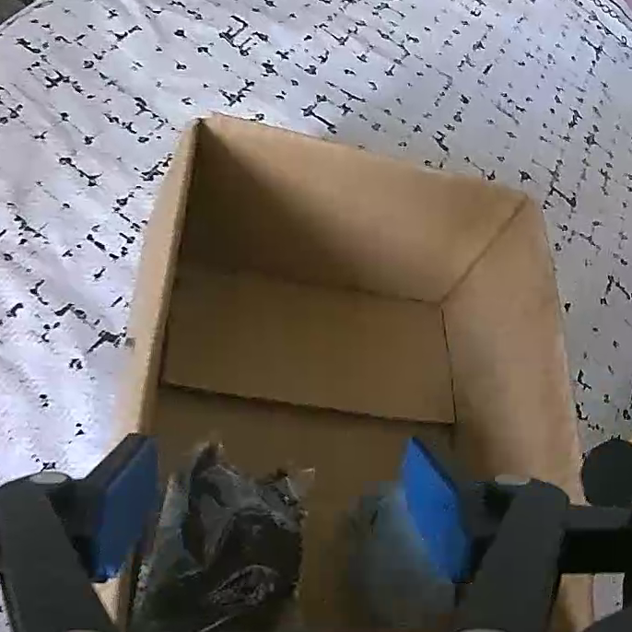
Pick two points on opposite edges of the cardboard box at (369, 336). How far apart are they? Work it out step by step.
Actual span ~ 18.8 cm
Endpoints: (300, 617), (412, 165)
Span in the image = sqrt((412 - 300)**2 + (617 - 165)**2) = 466 px
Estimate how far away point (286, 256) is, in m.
0.318
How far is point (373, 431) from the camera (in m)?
0.302
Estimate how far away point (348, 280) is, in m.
0.330
